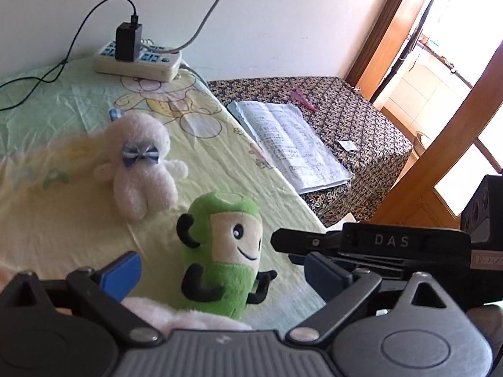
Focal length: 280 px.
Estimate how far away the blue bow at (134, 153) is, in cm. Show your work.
Physical span ≈ 4.0 cm
Endpoints: (121, 155), (158, 150)
Apparent span = √((158 − 121)² + (155 − 150)²) = 37 px
Distance from the camera = focal length × physical span ÷ apparent span = 280 × 4.0 ÷ 37 = 30.3 cm
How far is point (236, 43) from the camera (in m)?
0.69
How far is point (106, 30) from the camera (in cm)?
46.2
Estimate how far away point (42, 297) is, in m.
0.07
